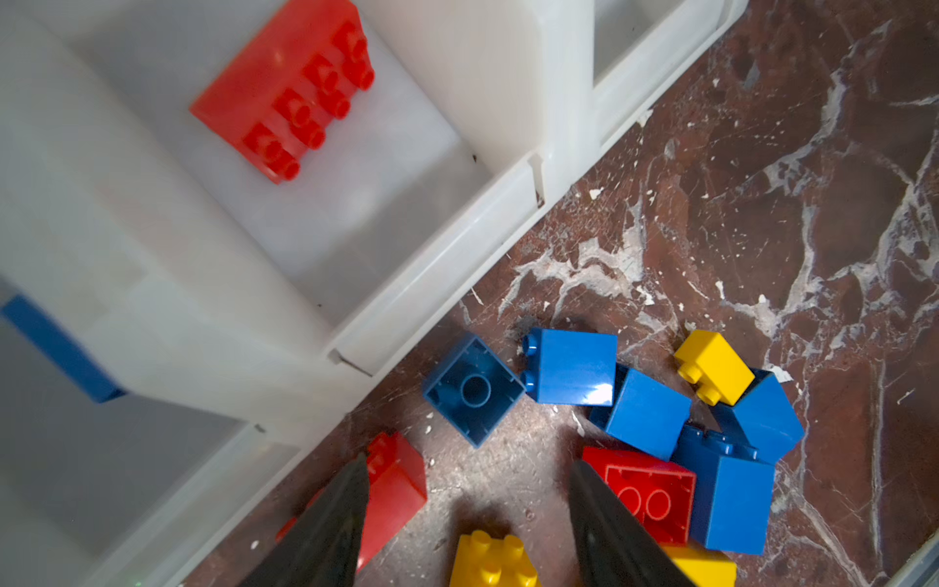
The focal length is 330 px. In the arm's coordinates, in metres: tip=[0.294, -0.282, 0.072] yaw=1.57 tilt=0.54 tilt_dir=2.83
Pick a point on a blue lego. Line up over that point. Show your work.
Blue lego: pixel (647, 417)
Going straight down, the gripper lands at: (445, 428)
Offset right in the picture: about 0.099 m
Offset up in the picture: about -0.003 m
Picture right, in the arm's axes = (cos(yaw), sin(yaw)) = (cos(1.57), sin(1.57)) = (0.001, 1.000)
Picture up, in the arm's axes = (-sin(yaw), cos(yaw)) = (-1.000, 0.001)
Move = offset right * picture right + offset up * picture up = 0.099 * (0.001, 1.000) + (-0.003) * (-1.000, 0.001) = (0.003, 0.099) m
Target = tip + move = (0.294, -0.282) + (0.003, 0.099) = (0.297, -0.183) m
Distance to move = sqrt(0.003^2 + 0.099^2) = 0.099 m
Lined up already (within 0.02 m)? 0.099 >= 0.02, so no
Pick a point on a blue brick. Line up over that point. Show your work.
Blue brick: pixel (569, 375)
Going straight down, the gripper lands at: (445, 428)
Offset right in the picture: about 0.058 m
Offset up in the picture: about 0.017 m
Picture right, in the arm's axes = (cos(yaw), sin(yaw)) = (cos(1.57), sin(1.57)) = (0.001, 1.000)
Picture up, in the arm's axes = (-sin(yaw), cos(yaw)) = (-1.000, 0.001)
Move = offset right * picture right + offset up * picture up = 0.058 * (0.001, 1.000) + 0.017 * (-1.000, 0.001) = (-0.017, 0.058) m
Target = tip + move = (0.294, -0.282) + (-0.017, 0.058) = (0.277, -0.224) m
Distance to move = sqrt((-0.017)^2 + 0.058^2) = 0.060 m
Lined up already (within 0.02 m)? 0.060 >= 0.02, so no
